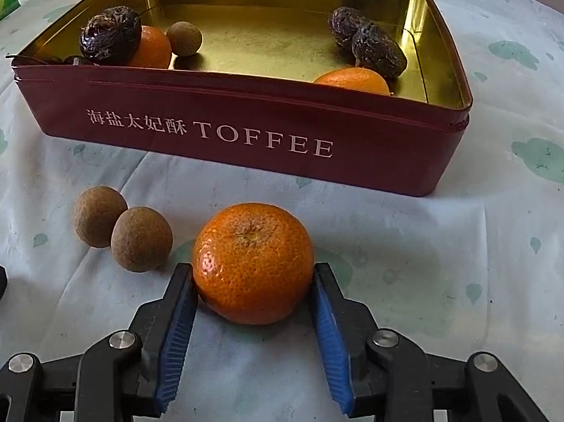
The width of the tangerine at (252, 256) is 0.039 m.
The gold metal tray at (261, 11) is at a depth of 0.268 m.
